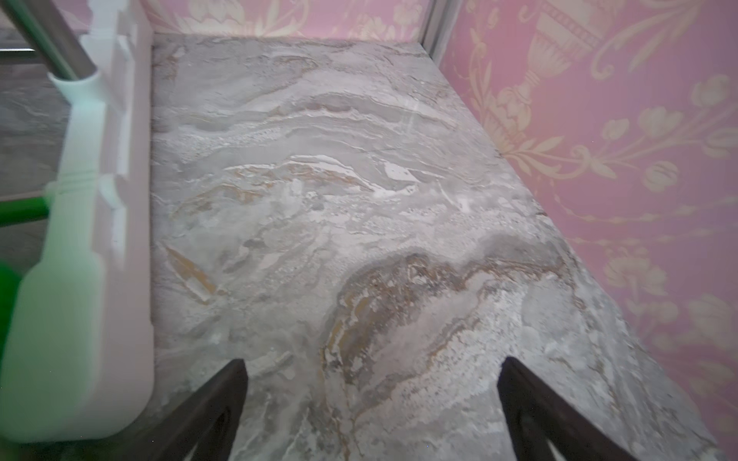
[INFO] viewer distance to pixel (128, 390): 12.2 centimeters
[INFO] pixel (393, 50) camera distance: 39.6 centimeters
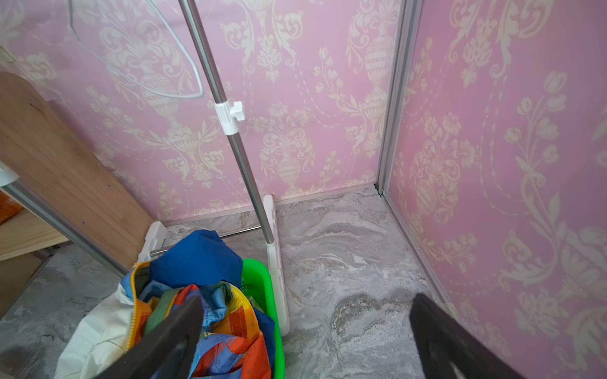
[INFO] viewer distance to pixel (74, 183): 48.6 centimeters
[INFO] pixel (525, 227) camera distance: 32.2 centimeters
